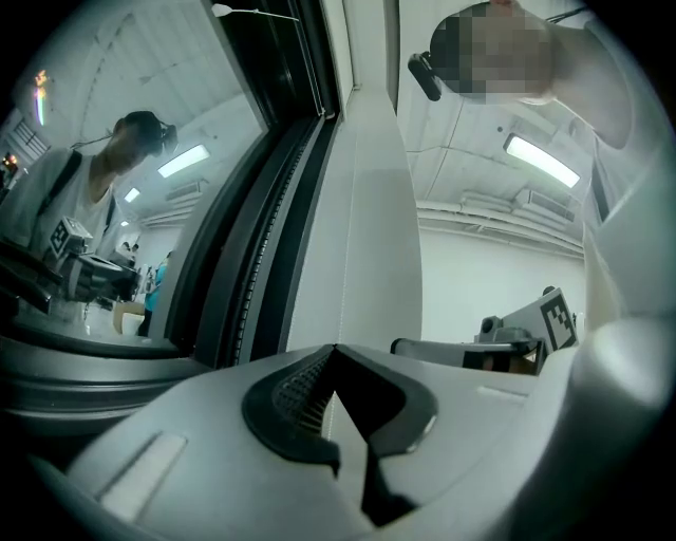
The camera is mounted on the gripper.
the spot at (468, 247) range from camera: 1.834 m
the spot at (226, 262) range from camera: 0.222 m
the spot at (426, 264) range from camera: 1.895 m
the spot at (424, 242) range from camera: 1.981 m
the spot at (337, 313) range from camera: 0.269 m
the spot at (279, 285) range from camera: 0.250 m
